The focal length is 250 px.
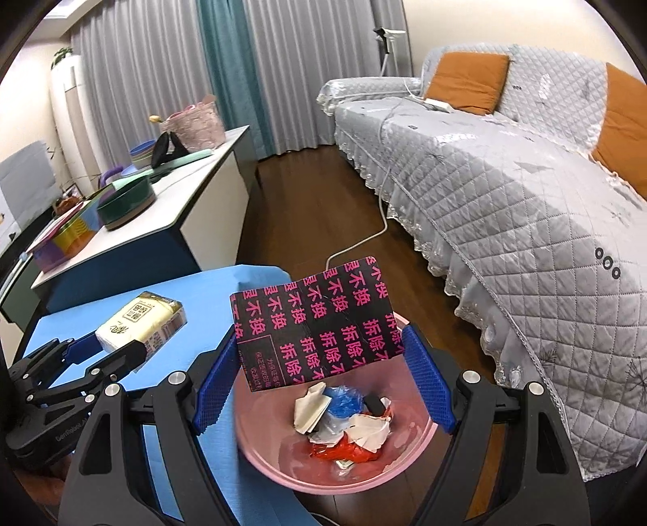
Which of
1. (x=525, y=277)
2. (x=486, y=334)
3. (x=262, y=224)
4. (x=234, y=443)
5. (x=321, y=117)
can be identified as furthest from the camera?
(x=321, y=117)

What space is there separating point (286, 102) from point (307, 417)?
2.12 m

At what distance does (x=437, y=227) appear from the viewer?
564mm

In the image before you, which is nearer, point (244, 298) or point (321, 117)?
point (244, 298)

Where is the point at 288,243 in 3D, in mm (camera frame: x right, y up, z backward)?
(-139, 88, -968)

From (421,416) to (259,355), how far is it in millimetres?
245

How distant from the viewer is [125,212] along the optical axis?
367 millimetres

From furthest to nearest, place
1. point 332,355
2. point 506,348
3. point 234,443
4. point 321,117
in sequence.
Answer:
point 321,117, point 506,348, point 234,443, point 332,355

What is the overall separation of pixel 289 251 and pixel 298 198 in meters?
0.46

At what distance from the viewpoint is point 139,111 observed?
1.41 meters

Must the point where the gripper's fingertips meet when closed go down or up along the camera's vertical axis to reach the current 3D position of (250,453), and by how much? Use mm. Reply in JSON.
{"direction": "down", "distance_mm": 153}

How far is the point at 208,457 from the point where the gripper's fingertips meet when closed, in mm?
187

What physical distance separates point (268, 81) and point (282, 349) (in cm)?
215.6

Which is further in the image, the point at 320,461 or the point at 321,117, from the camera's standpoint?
the point at 321,117

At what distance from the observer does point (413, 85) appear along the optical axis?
128.2 cm

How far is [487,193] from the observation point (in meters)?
0.35

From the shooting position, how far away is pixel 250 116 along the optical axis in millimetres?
1694

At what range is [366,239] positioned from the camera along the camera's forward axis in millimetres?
914

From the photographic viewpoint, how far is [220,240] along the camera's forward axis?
1.723 feet

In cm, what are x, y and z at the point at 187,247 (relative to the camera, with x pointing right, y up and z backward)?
(-22.1, 2.9, -36.2)

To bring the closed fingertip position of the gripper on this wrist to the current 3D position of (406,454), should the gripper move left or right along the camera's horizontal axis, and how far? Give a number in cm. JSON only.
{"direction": "right", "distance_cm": 8.5}

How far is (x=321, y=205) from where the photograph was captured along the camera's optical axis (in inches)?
46.25

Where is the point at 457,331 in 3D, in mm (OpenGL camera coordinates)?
(347, -170, -563)

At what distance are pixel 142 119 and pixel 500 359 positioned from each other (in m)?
2.67

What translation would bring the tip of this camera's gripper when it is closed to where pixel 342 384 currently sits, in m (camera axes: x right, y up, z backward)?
(0.034, -0.181, -0.289)

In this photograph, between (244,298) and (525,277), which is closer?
(244,298)

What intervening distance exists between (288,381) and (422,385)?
5.6 cm
